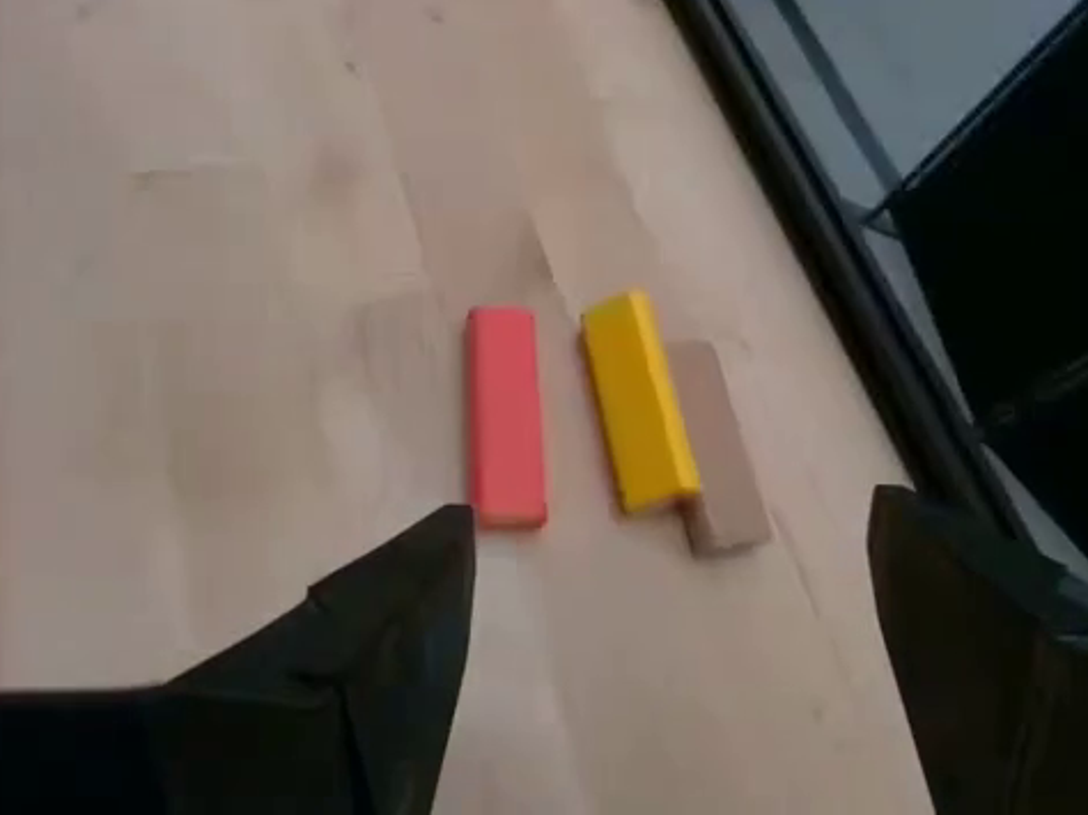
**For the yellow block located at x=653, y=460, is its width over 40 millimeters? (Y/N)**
N

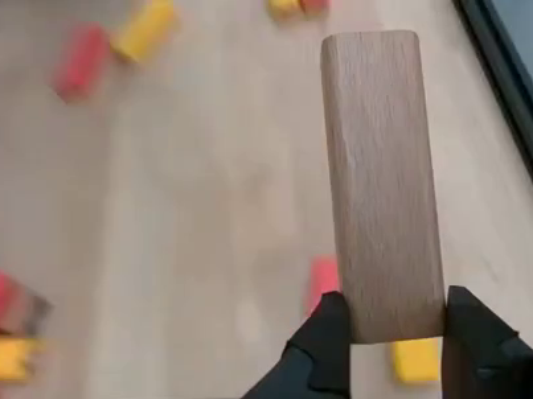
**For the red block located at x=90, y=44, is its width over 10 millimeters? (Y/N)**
Y

